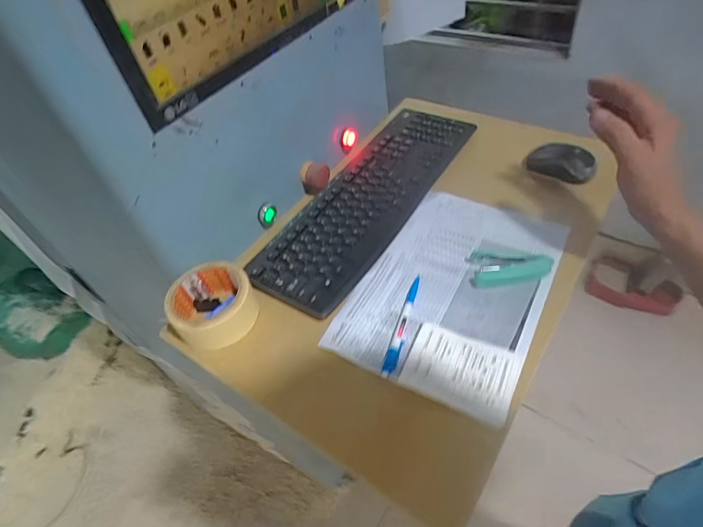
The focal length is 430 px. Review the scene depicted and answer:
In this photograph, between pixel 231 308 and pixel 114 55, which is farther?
pixel 231 308

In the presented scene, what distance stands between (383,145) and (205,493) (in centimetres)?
134.1

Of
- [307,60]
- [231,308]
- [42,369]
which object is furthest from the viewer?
[42,369]

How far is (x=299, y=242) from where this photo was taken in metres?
0.582

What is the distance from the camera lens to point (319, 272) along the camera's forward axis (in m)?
0.543

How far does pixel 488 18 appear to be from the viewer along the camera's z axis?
5.227 ft

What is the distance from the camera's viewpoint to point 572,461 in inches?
56.84

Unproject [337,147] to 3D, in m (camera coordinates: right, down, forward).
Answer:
(-0.023, -0.199, 0.738)

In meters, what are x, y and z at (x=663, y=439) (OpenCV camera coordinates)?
(1.015, 0.573, 1.401)

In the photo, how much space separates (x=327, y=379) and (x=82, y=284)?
73.8 centimetres

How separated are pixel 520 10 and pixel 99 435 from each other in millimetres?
2146

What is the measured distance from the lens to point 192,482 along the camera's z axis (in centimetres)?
148.0

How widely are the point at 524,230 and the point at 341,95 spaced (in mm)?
388

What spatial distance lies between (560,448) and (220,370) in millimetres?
1392

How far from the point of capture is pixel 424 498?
1.263ft

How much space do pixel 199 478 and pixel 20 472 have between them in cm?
65.6

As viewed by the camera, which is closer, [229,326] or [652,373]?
[229,326]

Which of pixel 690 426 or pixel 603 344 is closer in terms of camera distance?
pixel 690 426

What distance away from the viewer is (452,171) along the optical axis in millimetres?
654

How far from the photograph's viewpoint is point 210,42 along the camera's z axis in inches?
17.94

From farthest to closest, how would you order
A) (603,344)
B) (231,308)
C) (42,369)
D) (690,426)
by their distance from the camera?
1. (42,369)
2. (603,344)
3. (690,426)
4. (231,308)

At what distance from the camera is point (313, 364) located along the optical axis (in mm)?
478

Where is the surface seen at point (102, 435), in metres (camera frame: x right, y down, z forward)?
(-0.986, 0.680, 1.705)
